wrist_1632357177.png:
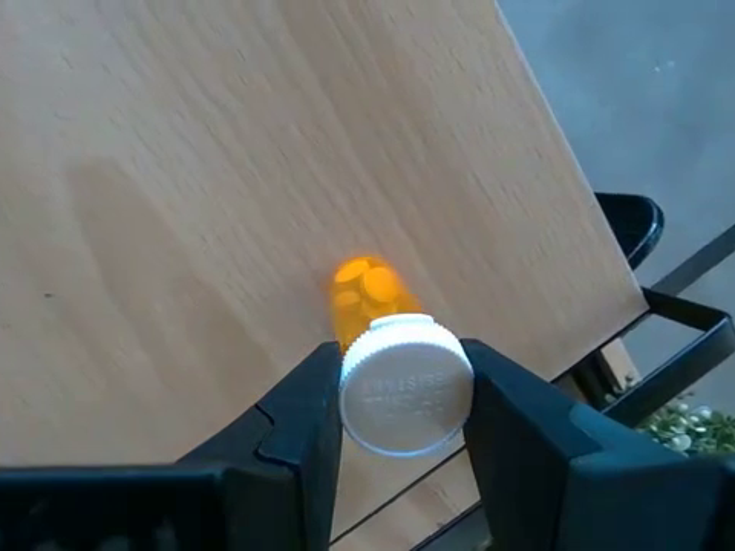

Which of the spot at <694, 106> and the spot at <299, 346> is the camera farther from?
the spot at <694, 106>
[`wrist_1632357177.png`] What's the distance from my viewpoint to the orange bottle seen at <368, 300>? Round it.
13 centimeters
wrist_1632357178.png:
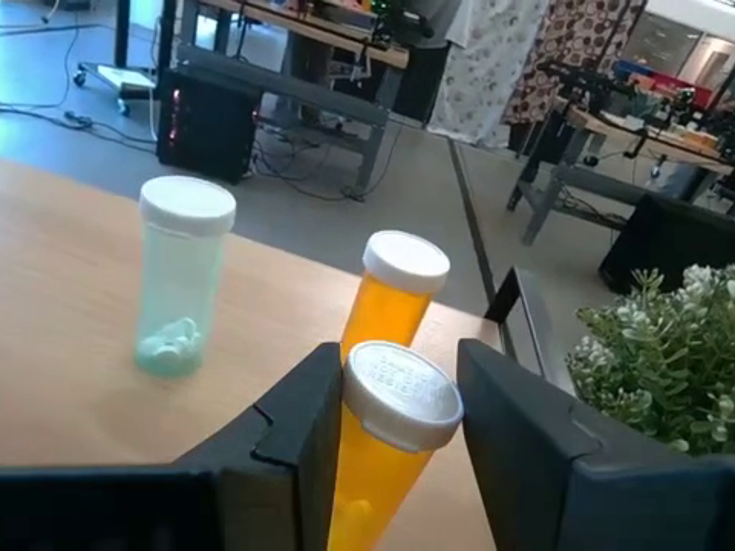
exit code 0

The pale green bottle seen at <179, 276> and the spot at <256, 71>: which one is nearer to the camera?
the pale green bottle seen at <179, 276>
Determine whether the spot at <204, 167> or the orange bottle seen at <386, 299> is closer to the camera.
the orange bottle seen at <386, 299>
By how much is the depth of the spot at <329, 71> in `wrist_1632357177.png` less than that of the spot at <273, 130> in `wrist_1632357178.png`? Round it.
297 centimeters
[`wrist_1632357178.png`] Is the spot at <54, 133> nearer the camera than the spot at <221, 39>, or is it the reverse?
the spot at <54, 133>
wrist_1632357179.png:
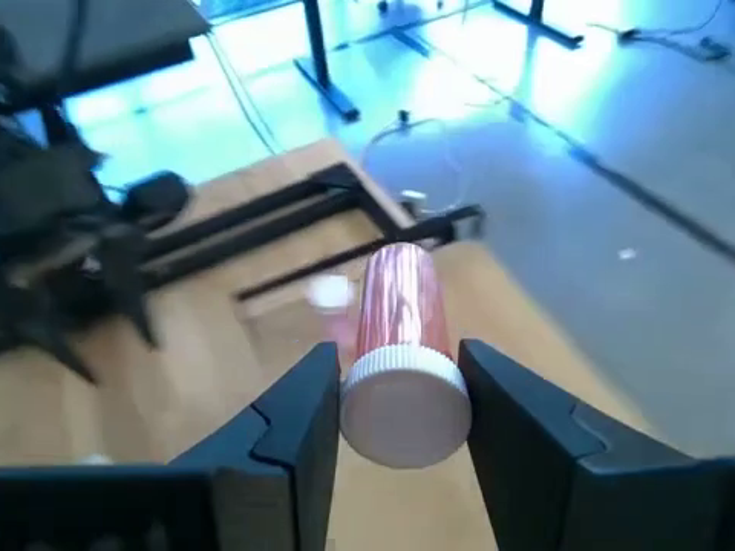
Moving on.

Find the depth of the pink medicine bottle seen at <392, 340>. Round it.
10 centimeters
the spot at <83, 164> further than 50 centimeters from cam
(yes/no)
no
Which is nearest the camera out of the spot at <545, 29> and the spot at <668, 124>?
the spot at <668, 124>
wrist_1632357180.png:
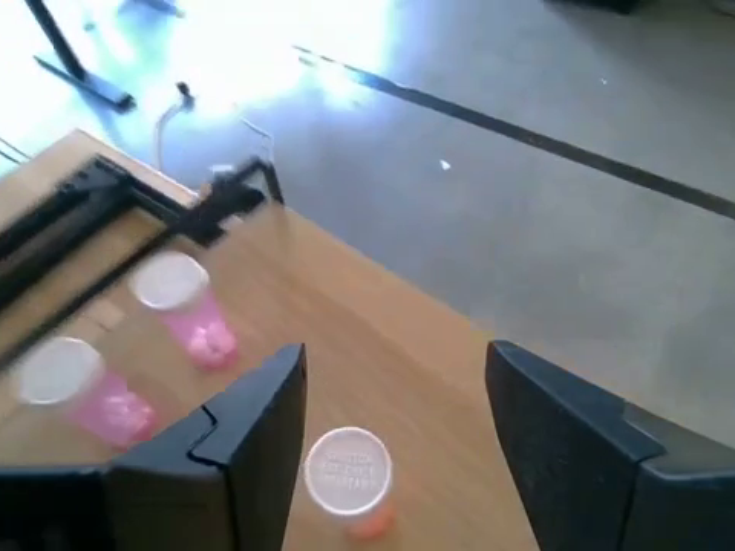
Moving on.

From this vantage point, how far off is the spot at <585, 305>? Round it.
135 centimeters
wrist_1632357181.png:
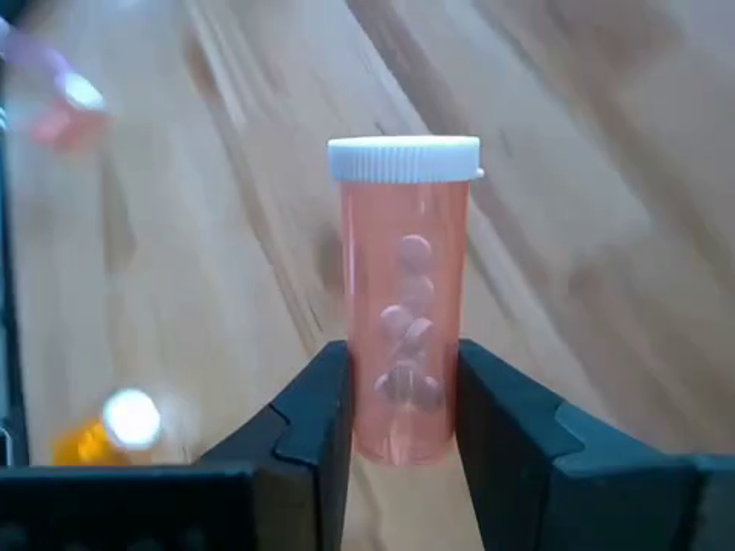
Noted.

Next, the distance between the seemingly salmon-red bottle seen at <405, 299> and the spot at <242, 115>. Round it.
22 centimeters
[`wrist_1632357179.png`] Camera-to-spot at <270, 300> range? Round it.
58 centimeters
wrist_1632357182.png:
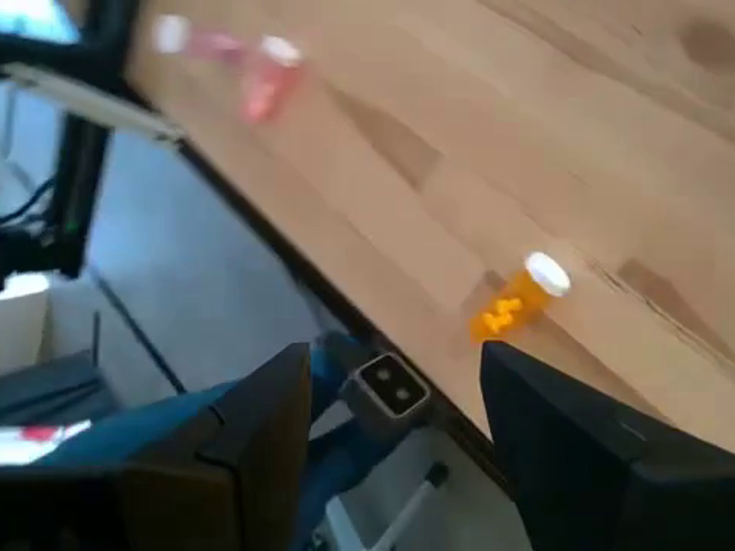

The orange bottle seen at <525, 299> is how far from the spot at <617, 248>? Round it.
6 centimeters
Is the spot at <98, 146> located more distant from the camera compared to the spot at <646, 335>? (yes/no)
yes
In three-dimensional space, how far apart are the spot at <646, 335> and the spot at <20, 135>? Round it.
301 centimeters
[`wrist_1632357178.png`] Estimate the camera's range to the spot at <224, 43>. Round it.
287 centimeters
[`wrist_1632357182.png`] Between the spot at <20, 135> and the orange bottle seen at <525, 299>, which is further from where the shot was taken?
the spot at <20, 135>
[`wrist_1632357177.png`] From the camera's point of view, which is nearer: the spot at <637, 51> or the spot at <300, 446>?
the spot at <300, 446>
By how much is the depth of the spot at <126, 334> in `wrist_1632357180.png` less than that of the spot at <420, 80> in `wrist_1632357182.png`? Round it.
7 centimeters
